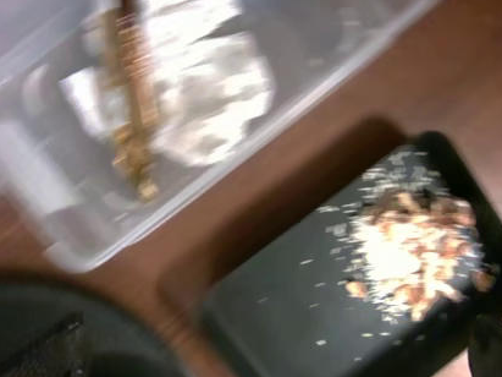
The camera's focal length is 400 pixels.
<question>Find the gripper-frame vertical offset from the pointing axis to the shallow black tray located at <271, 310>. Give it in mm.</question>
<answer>The gripper should go 189 mm down.</answer>
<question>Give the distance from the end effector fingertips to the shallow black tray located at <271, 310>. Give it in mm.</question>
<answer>It measures 289 mm.</answer>
